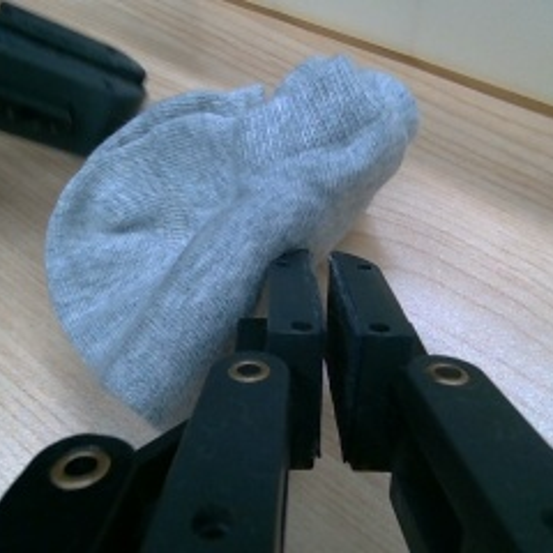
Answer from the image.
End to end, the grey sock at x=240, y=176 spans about 72 millimeters.
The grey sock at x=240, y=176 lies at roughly 96 millimeters from the camera.
